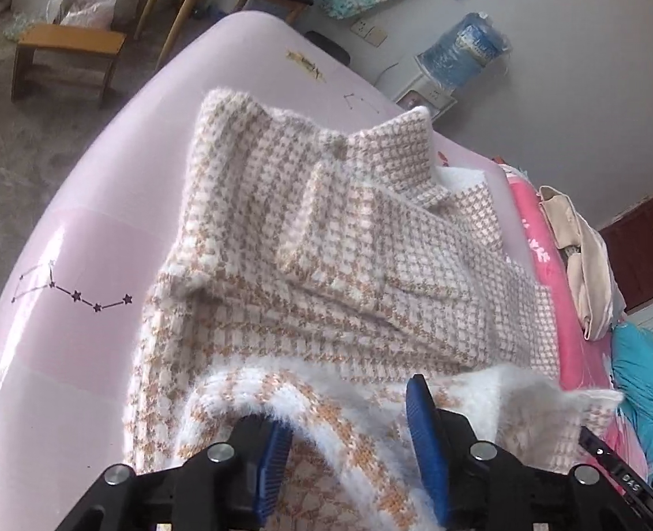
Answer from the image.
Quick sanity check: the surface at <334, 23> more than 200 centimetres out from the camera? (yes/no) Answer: no
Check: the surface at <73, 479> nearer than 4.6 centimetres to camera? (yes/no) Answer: no
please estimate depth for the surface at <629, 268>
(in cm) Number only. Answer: 214.6
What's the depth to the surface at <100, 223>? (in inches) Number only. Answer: 7.2
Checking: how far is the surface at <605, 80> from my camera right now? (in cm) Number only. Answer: 143.3
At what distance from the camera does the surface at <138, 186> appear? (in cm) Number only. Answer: 21.0
